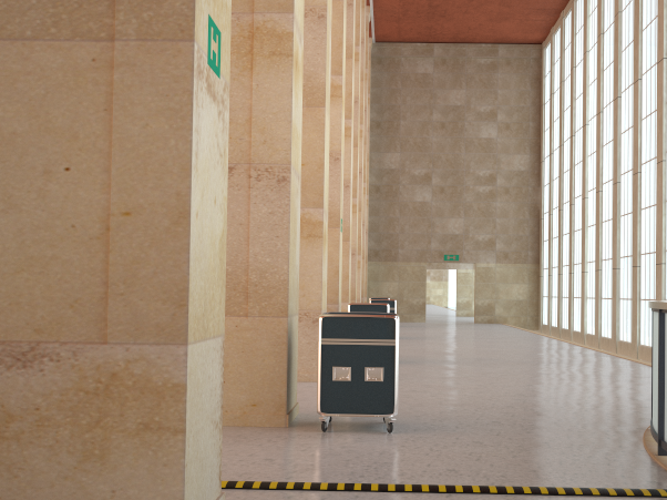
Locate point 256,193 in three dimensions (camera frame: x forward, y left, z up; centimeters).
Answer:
(1333, 104, 76)

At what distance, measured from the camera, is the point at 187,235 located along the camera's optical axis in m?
6.69

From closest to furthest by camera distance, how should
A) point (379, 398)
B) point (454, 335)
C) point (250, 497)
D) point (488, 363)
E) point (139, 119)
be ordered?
point (139, 119) < point (250, 497) < point (379, 398) < point (488, 363) < point (454, 335)

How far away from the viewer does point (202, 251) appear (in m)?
7.11

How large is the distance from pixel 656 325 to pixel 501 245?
48.9 metres

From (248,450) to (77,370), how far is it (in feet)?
15.8

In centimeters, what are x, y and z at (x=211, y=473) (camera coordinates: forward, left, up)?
(759, 94, -173)

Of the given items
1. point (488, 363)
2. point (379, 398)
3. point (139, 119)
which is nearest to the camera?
point (139, 119)

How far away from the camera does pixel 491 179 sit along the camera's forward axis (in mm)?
60338

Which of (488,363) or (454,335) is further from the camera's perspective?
(454,335)

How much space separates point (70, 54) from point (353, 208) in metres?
33.0

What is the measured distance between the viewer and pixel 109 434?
6.66 m

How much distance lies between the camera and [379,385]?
499 inches

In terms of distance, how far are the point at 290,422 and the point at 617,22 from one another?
31.5 metres

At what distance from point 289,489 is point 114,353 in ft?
9.72

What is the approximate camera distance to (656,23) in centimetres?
3454

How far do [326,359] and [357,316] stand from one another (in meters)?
0.69

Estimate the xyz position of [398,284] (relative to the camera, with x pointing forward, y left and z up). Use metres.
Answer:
(60.39, -4.01, -2.12)

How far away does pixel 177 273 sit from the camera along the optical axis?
668 centimetres

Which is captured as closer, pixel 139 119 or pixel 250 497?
pixel 139 119

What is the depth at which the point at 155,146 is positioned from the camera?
6.73 metres

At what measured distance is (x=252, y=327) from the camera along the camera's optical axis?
13.3 m
